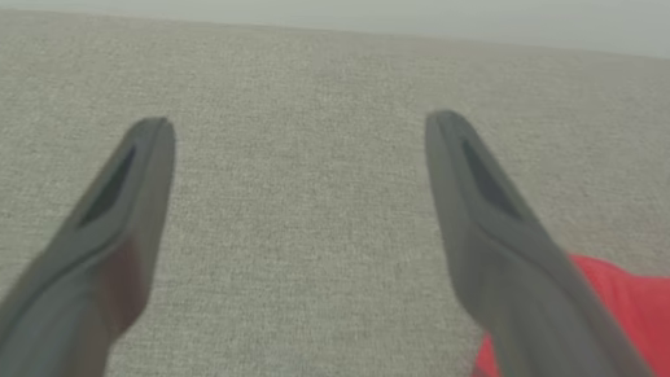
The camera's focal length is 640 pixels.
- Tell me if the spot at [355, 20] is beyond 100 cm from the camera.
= No
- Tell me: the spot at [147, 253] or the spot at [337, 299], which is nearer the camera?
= spot at [147, 253]
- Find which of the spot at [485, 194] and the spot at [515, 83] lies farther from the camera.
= spot at [515, 83]
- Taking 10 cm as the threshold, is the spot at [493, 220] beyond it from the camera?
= No
